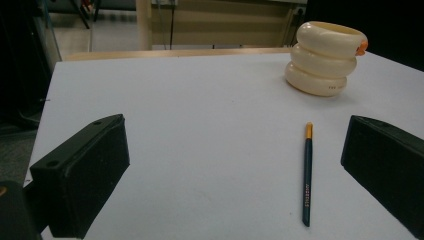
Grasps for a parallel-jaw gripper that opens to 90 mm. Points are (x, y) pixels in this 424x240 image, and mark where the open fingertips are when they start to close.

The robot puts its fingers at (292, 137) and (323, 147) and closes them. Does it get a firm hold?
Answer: Yes

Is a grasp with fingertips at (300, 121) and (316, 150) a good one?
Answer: No

